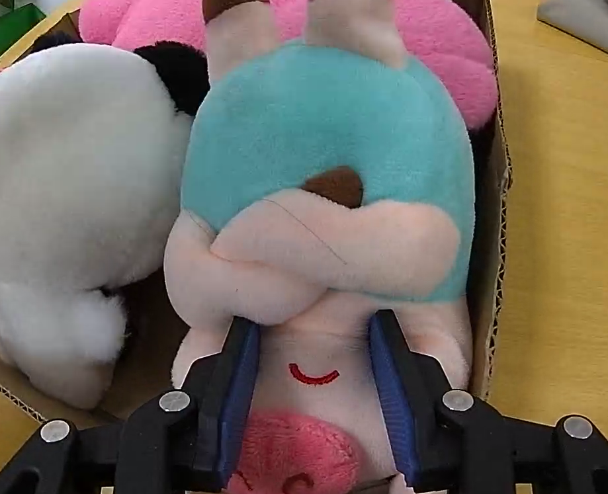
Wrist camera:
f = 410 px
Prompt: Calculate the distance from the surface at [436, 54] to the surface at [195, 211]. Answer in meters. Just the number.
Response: 0.120

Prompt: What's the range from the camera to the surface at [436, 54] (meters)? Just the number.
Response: 0.156

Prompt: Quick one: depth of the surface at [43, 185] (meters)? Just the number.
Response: 0.134

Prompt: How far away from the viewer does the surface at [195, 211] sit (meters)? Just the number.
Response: 0.127

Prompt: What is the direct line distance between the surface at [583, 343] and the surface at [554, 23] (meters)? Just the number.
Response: 0.350

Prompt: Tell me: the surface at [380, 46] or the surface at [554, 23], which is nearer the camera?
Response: surface at [380, 46]

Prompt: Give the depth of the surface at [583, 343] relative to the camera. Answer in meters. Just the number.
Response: 0.170

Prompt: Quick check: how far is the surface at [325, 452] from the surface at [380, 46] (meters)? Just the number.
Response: 0.118

